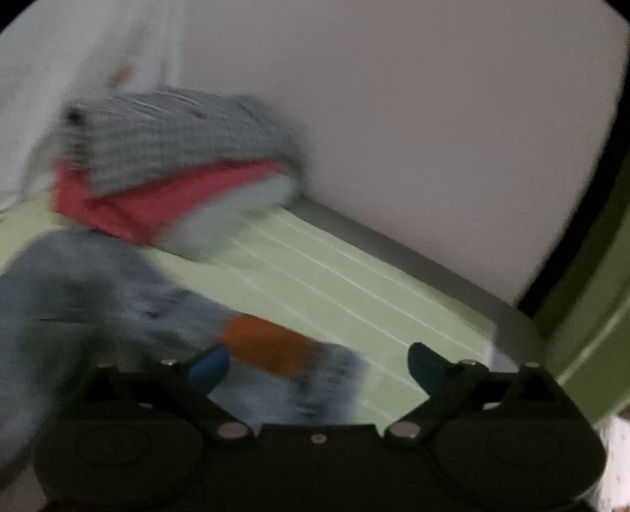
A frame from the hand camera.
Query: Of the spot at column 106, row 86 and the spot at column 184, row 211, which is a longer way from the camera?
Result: the spot at column 106, row 86
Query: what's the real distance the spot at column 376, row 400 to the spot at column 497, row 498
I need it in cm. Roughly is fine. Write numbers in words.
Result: seventeen centimetres
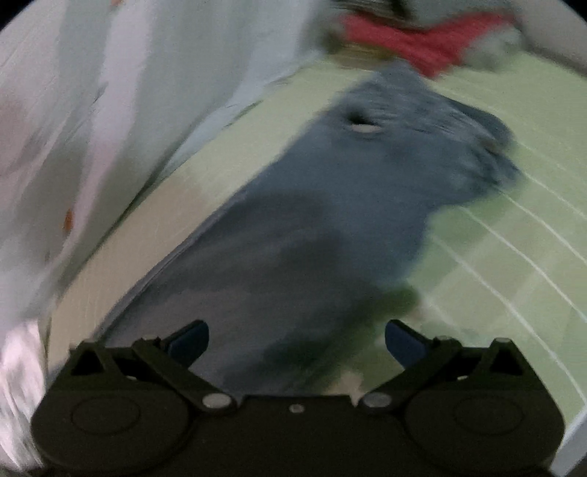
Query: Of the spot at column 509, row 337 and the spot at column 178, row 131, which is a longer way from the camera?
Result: the spot at column 178, row 131
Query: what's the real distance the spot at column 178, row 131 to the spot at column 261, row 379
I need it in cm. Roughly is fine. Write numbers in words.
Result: forty-six centimetres
